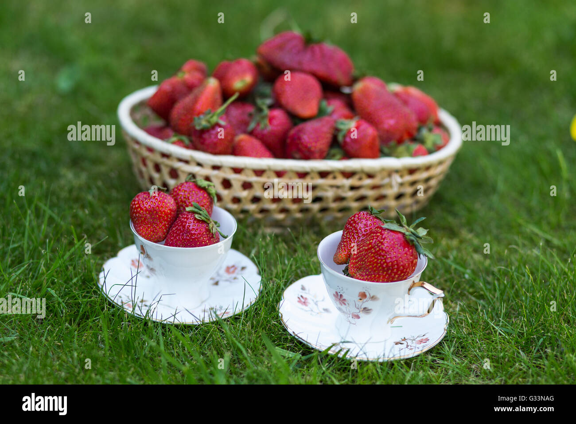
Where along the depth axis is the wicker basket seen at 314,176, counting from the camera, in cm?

about 77.5 centimeters

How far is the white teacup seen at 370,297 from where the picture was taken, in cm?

about 62.5 centimeters

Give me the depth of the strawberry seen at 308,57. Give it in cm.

about 85.3 centimeters

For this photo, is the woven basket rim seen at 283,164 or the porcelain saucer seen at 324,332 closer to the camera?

the porcelain saucer

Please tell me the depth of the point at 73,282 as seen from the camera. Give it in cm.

about 69.1 centimeters

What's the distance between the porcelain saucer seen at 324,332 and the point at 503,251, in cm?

about 22.9 centimeters

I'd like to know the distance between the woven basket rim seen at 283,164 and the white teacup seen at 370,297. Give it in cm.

about 18.0 centimeters

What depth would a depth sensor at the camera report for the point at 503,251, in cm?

about 79.5 centimeters

